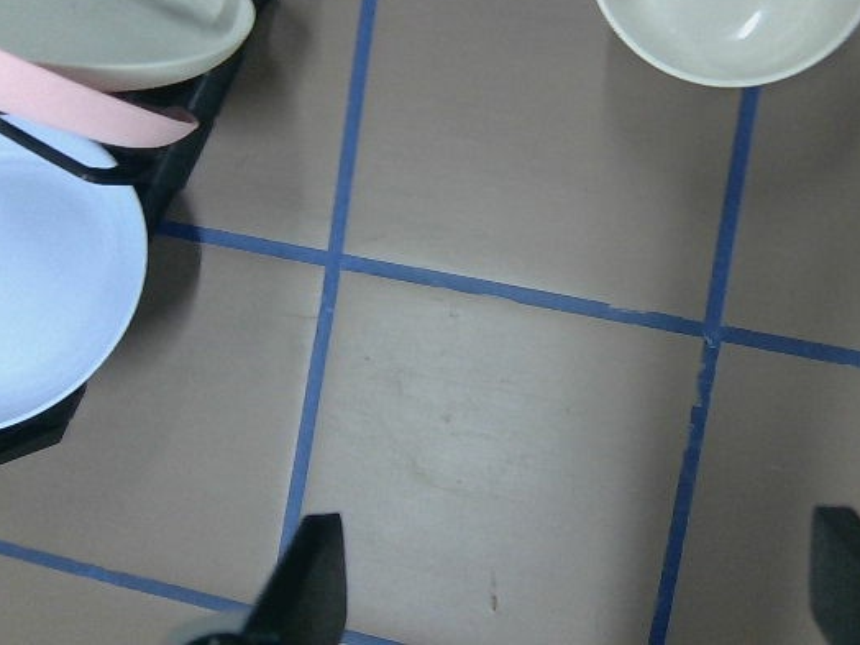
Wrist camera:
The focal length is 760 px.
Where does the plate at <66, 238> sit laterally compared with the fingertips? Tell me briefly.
Looks like 302 millimetres to the left.

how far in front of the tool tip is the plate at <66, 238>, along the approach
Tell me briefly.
About 331 millimetres.

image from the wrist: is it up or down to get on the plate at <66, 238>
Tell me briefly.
Looks like up.

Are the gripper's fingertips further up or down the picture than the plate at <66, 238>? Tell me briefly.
The gripper's fingertips are further down in the picture.

